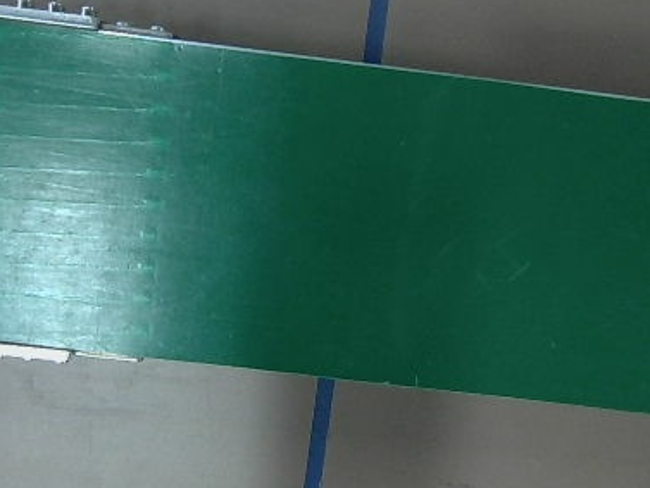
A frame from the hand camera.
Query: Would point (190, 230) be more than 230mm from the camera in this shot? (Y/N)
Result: Y
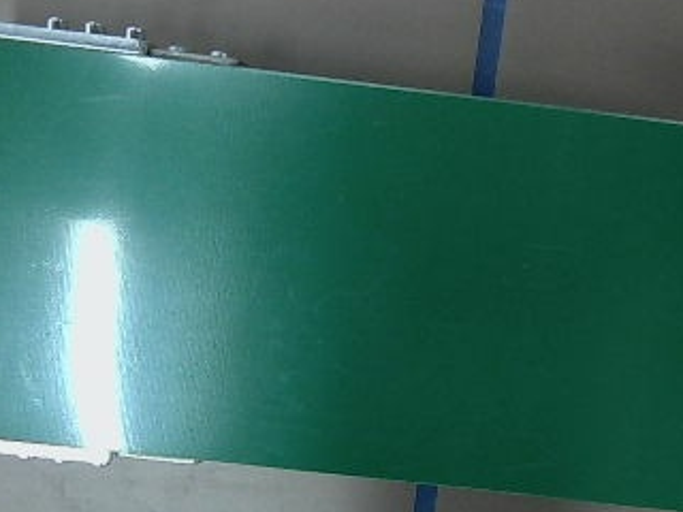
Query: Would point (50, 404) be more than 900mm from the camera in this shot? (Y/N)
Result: N
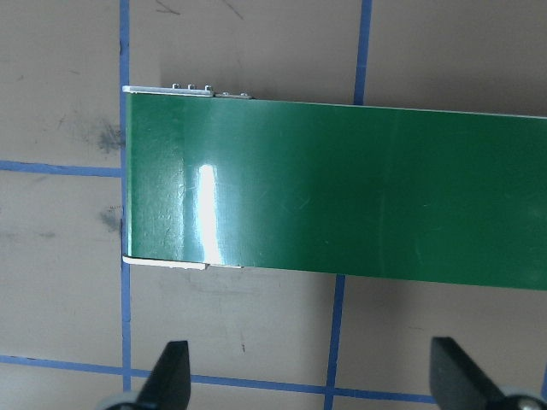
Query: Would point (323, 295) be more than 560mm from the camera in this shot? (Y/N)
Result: N
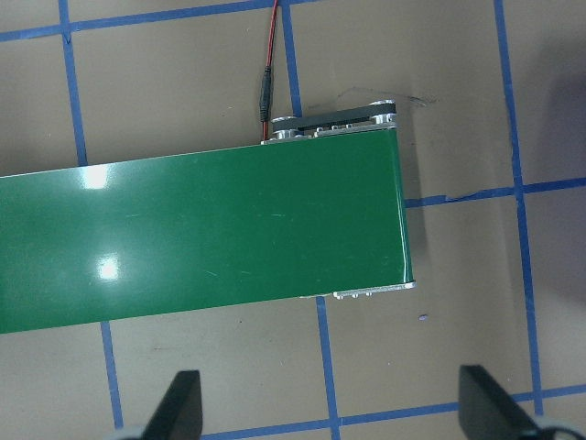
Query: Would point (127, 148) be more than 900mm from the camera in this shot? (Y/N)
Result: N
